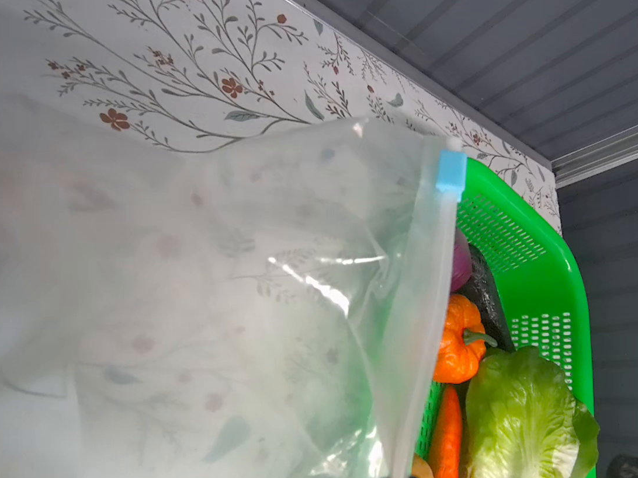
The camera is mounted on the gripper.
(1) Which of point (288, 96) or point (168, 282) is the shorter distance from the camera?
Solution: point (168, 282)
(2) Range to the zip-top bag @ (169, 319)? Answer in centimeters. Number only.
Solution: 27.3
(3) How far is point (79, 194) away from the zip-top bag @ (169, 319)? Answer in centimeters. Number only.
Solution: 8.5
(4) Compute the depth of point (531, 33) in camera coordinates. Answer in centimeters. Number only.
Solution: 44.5
(5) What distance is point (110, 196) from the camera at? Answer in centimeters. Number only.
Solution: 27.6
(6) In terms of depth, which comes first from the camera: point (79, 194) or point (458, 426)?
Solution: point (79, 194)
